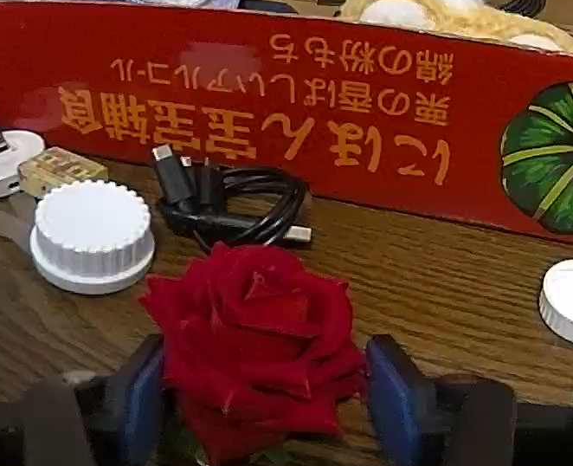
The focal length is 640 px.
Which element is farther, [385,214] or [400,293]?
[385,214]

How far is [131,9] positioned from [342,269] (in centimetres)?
11.3

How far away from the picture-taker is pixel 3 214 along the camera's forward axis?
0.750ft

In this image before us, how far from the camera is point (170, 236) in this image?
0.22m

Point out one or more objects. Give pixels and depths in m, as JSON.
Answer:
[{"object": "red cardboard box", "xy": [270, 108], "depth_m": 0.217}, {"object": "red rose", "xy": [255, 335], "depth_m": 0.131}]

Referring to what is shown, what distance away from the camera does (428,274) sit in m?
0.20

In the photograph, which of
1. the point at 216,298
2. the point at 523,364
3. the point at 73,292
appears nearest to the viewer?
the point at 216,298

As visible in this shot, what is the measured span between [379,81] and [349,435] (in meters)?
0.11

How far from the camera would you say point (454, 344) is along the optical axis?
0.18 meters

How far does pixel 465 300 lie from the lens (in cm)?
19.4

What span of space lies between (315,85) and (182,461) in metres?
0.12

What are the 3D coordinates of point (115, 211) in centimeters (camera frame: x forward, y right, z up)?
(20.1, -5.5, 0.7)

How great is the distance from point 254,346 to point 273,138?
0.361ft

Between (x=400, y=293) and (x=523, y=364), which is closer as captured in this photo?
(x=523, y=364)

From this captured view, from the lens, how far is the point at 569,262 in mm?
192

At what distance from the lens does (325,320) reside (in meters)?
0.14

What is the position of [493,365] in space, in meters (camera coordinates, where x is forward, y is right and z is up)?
(0.174, 0.059, -0.038)

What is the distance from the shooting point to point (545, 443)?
8.8cm
